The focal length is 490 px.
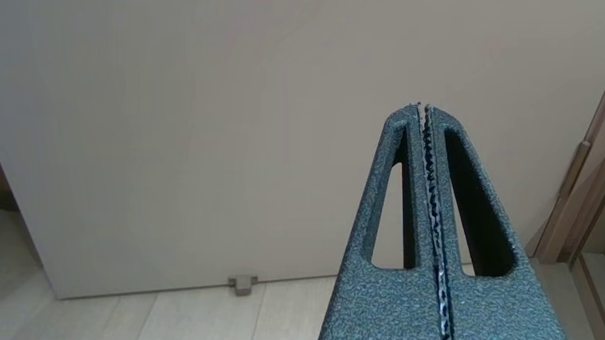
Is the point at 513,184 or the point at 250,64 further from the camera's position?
the point at 513,184

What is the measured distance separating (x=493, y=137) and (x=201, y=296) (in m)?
0.589

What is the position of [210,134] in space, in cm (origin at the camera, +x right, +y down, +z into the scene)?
(-12.7, -5.1, 72.1)

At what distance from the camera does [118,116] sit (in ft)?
2.275

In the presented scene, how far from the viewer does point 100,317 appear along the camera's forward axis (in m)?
0.930

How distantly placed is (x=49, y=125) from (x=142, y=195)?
162mm

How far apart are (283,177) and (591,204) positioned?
0.523 metres

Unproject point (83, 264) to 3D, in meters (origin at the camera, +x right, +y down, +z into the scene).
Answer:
(-0.361, 0.157, 0.892)

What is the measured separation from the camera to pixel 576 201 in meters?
0.802

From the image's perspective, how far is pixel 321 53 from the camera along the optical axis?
64.2 cm

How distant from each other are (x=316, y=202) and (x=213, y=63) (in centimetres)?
29.0

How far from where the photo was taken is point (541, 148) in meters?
0.763

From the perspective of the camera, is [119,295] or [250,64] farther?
[119,295]

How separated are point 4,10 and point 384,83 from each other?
0.456 metres

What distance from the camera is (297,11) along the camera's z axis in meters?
0.604

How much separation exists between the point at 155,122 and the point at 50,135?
0.138 m

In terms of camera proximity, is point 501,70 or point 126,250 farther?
point 126,250

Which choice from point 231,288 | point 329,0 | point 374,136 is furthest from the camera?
point 231,288

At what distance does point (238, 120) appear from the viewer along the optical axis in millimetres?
706

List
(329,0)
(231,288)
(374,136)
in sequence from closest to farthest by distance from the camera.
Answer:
(329,0) → (374,136) → (231,288)

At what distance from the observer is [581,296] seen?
2.709ft

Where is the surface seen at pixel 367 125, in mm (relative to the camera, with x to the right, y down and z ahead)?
(96, -65, 721)

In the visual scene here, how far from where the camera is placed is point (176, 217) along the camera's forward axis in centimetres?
82.5
